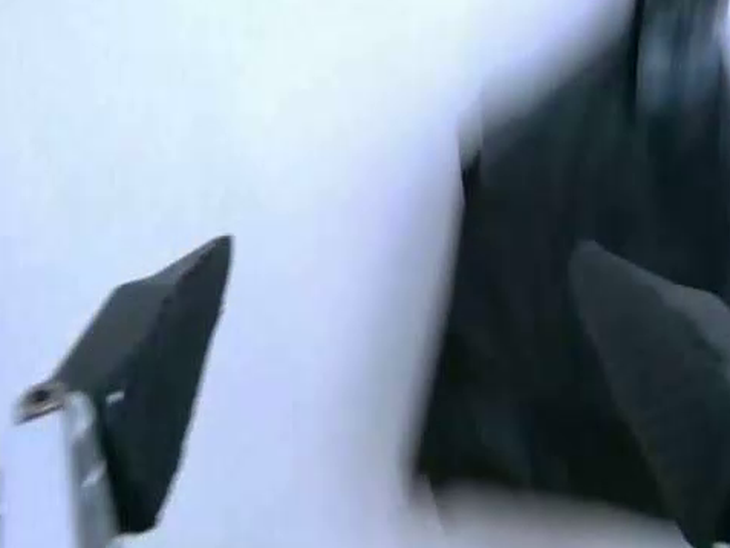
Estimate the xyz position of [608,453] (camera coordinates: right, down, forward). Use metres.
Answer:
(0.225, 0.124, 0.458)

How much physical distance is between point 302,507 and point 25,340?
0.284 metres

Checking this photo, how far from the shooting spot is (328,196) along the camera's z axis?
17.23 inches

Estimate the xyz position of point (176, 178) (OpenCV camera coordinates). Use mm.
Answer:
(-158, -60, 416)

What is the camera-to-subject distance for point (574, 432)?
45.3 centimetres

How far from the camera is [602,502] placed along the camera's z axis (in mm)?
472

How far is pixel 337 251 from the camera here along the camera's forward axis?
0.451 metres

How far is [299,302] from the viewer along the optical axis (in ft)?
1.505

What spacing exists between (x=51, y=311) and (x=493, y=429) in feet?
1.309

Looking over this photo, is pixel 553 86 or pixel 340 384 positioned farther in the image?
pixel 340 384

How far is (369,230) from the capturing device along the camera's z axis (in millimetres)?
450

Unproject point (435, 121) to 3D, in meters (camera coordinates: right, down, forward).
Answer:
(0.063, -0.100, 0.434)

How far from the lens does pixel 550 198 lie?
1.328 feet

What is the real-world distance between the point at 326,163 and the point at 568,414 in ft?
0.897

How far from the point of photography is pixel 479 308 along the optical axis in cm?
42.1

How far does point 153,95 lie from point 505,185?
29.0cm

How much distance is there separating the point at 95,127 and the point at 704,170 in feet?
1.639

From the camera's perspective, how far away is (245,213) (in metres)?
0.432

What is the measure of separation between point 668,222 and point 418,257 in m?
0.210
